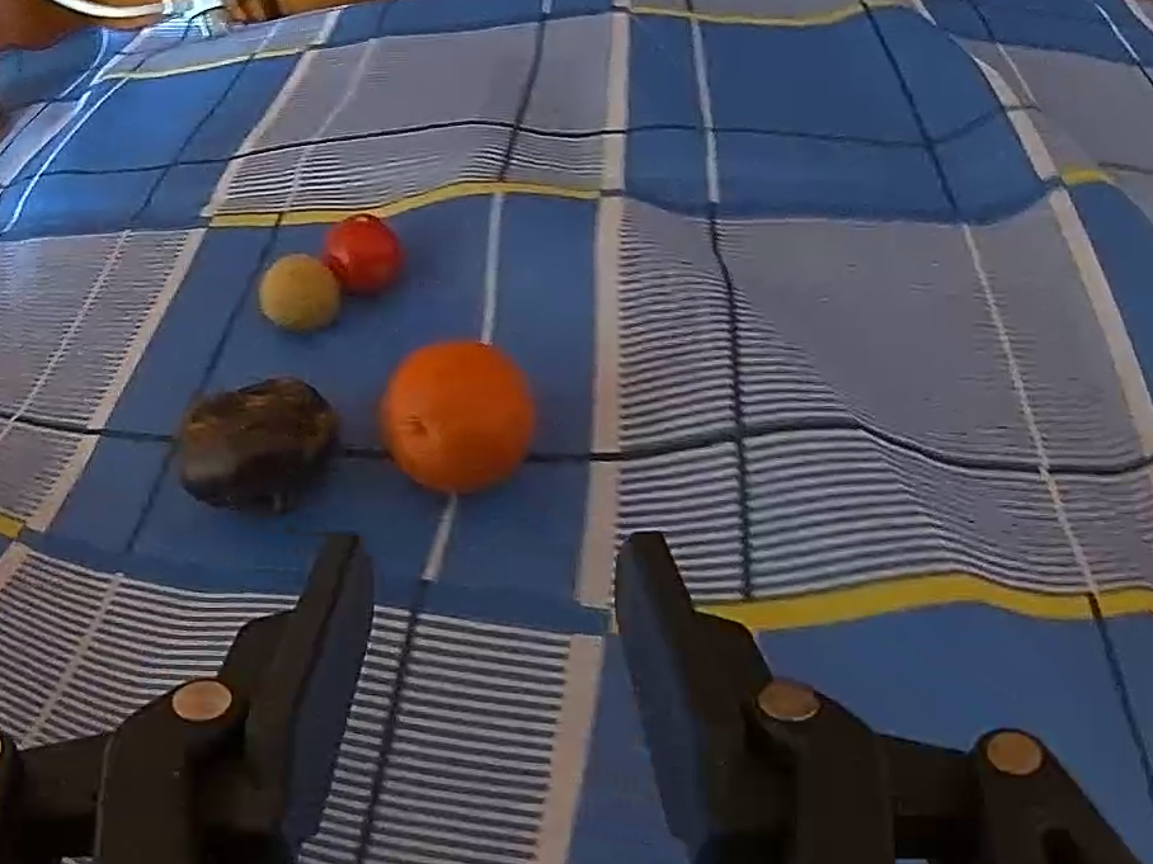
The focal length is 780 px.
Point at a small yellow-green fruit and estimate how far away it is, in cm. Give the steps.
Pixel: (301, 297)
Edge pixels: (300, 254), (300, 331)
Apparent size = 331 - 254 = 77 px
Actual size ≈ 2.6 cm
Depth = focal length * actual size / apparent size = 780 * 2.6 / 77 = 26.3 cm
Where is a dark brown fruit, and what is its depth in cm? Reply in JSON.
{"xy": [258, 445], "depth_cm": 19.5}
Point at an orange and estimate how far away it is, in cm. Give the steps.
Pixel: (456, 400)
Edge pixels: (381, 417), (535, 417)
Apparent size = 535 - 381 = 154 px
Actual size ≈ 3.8 cm
Depth = focal length * actual size / apparent size = 780 * 3.8 / 154 = 19.2 cm
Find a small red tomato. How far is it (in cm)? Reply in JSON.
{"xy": [365, 251], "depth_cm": 25.7}
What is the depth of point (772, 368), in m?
0.200
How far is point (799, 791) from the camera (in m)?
0.061
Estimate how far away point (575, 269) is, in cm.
24.5
